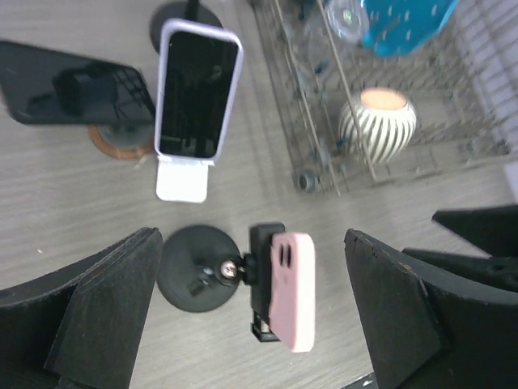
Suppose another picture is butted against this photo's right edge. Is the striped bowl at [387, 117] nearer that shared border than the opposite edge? Yes.
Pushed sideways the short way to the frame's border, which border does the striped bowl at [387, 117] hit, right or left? Right.
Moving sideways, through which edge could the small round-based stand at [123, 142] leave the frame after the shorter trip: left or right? Left.
